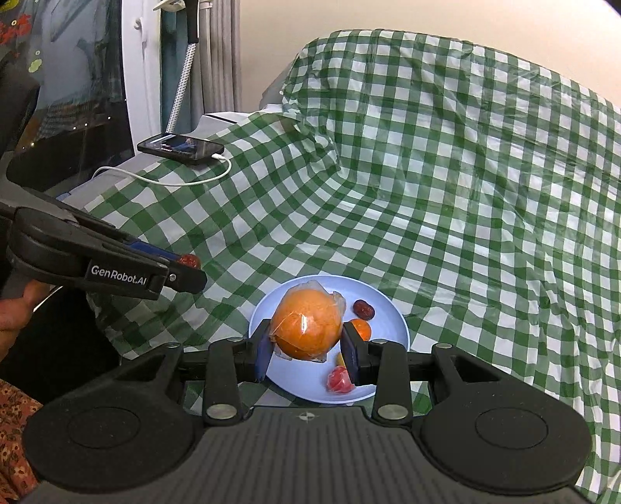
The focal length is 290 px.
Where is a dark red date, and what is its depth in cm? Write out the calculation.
Position in the image: (363, 310)
Opposite edges: (353, 303), (372, 317)
Apparent size = √((372 − 353)² + (317 − 303)²) = 24 px
Physical size ≈ 3.3 cm
Distance = focal length × physical size / apparent size = 290 × 3.3 / 24 = 39.9 cm
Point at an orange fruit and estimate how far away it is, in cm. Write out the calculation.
Position in the image: (307, 322)
Opposite edges: (276, 309), (338, 339)
Apparent size = √((338 − 276)² + (339 − 309)²) = 69 px
Physical size ≈ 3.2 cm
Distance = focal length × physical size / apparent size = 290 × 3.2 / 69 = 13.4 cm
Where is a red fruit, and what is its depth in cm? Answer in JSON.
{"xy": [339, 384], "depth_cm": 29.0}
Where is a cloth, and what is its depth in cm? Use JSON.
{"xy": [451, 175], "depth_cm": 59.3}
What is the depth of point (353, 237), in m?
0.548
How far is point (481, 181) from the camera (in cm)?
56.8
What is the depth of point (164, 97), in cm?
82.7
